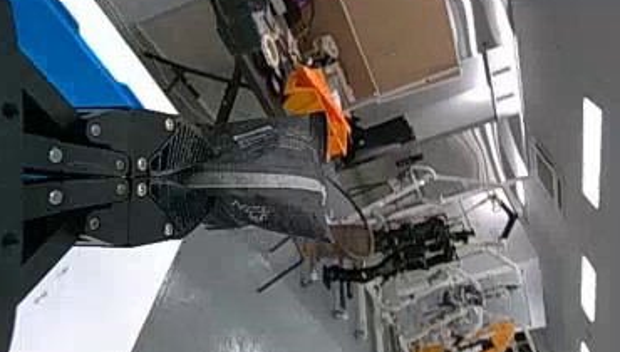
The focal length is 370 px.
Range to the spot at x=211, y=285? A rough figure will do.
=> Approx. 6 feet.
How far back from the lens is the spot at x=374, y=22? A rough figure will do.
=> Approx. 11 feet.
How far off is the spot at x=543, y=88 from whoever took this picture? A rough figure will do.
=> Approx. 13 feet.
Is the spot at x=562, y=148 more in the foreground than the spot at x=542, y=185? (yes/no)
=> Yes.
From this vantage point, how far off is the spot at x=324, y=344? A rough figure will do.
=> Approx. 10 feet.
Measure how far the spot at x=562, y=148 and the spot at x=211, y=285 are from each other. A rough figure will do.
=> Approx. 14 feet.
Quick check: how far is the spot at x=542, y=185 from the spot at x=77, y=56? A rough figure will do.
=> Approx. 19 feet.
